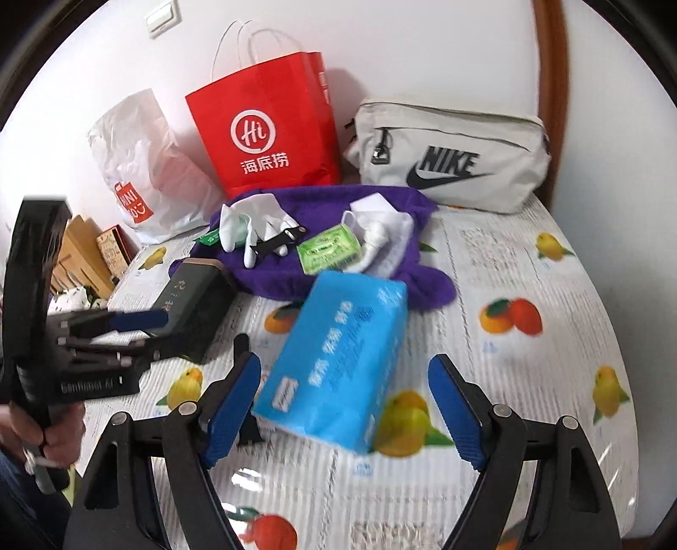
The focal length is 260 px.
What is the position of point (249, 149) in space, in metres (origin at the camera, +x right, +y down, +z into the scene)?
(-0.167, -0.245, 0.391)

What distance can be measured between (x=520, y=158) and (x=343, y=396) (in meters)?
0.42

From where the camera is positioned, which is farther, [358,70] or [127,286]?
[127,286]

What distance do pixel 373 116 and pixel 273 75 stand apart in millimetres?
178

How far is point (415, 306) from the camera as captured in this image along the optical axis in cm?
27.5

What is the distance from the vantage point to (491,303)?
265 millimetres

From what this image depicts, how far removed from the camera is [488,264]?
30.4 centimetres

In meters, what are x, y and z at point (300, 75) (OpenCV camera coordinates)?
(-0.065, -0.316, 0.290)

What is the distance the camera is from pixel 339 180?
0.48m

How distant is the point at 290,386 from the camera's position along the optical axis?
18.5cm

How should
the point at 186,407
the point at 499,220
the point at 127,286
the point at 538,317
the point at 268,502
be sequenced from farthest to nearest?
the point at 127,286
the point at 499,220
the point at 538,317
the point at 268,502
the point at 186,407

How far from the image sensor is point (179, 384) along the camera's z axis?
0.26m

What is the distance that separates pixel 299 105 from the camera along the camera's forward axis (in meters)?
0.33

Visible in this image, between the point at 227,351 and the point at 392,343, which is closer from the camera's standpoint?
the point at 392,343

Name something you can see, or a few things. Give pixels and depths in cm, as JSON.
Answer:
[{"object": "table", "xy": [529, 372], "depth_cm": 20.5}]

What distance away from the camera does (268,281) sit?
0.30 m

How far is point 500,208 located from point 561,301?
189mm

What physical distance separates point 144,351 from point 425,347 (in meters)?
0.24
